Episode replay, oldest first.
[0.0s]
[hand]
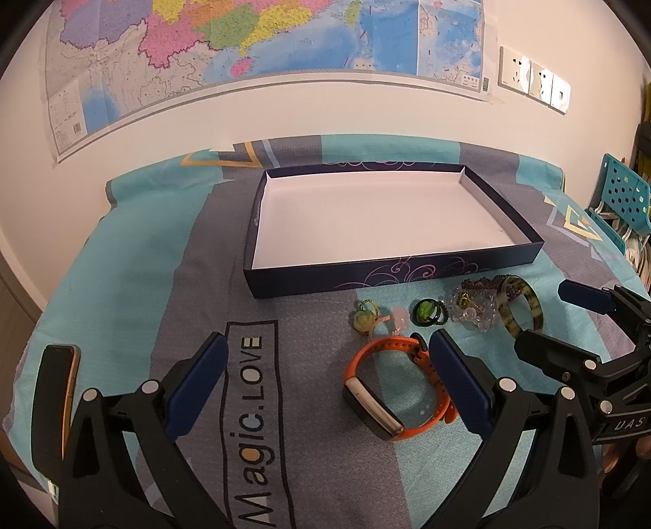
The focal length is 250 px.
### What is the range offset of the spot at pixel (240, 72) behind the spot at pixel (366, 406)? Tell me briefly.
By about 6.7 inches.

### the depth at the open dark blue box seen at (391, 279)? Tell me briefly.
About 7.7 inches from the camera.

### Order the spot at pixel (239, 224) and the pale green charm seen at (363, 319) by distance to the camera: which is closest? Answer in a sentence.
I'd say the pale green charm seen at (363, 319).

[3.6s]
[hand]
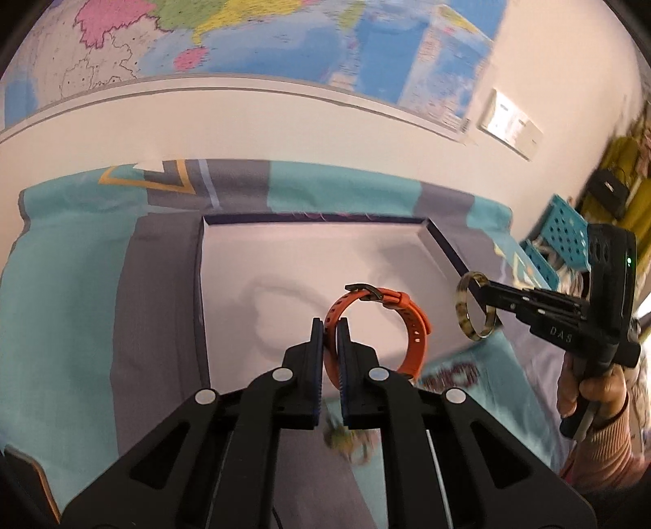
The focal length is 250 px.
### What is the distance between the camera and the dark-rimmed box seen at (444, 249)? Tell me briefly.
12.5 inches, roughly.

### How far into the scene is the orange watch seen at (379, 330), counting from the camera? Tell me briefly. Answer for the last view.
About 8.8 inches from the camera.

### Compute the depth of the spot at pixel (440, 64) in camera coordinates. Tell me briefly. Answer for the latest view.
9.8 inches from the camera.

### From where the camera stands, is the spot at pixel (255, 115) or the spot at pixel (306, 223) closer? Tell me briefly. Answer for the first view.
The spot at pixel (306, 223), by the look of it.

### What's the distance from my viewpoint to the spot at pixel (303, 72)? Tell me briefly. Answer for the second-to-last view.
11.8 inches or so.

